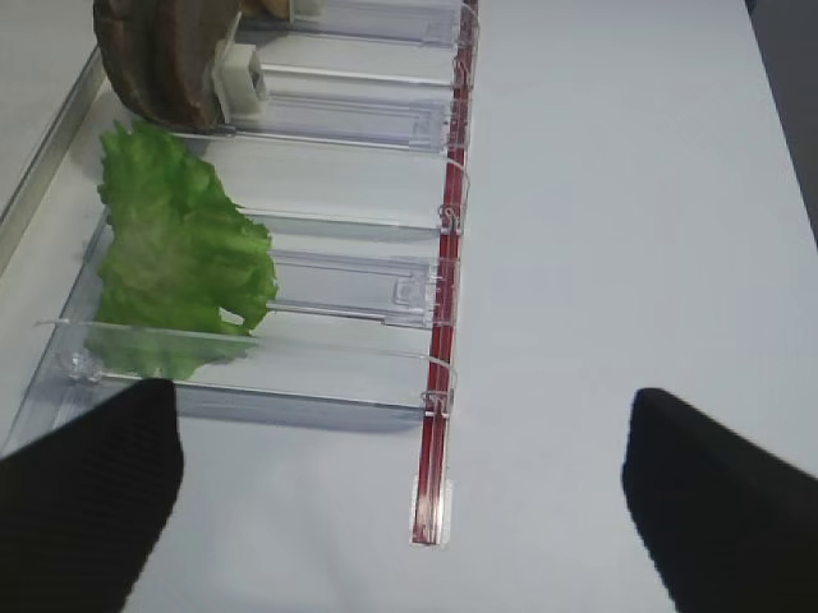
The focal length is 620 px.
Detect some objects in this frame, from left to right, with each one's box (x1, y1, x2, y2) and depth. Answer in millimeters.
- green lettuce leaf: [87, 121, 277, 379]; 258 mm
- brown bread slice: [93, 0, 179, 123]; 297 mm
- brown bread slice: [155, 0, 239, 130]; 306 mm
- white plastic part: [211, 13, 267, 124]; 348 mm

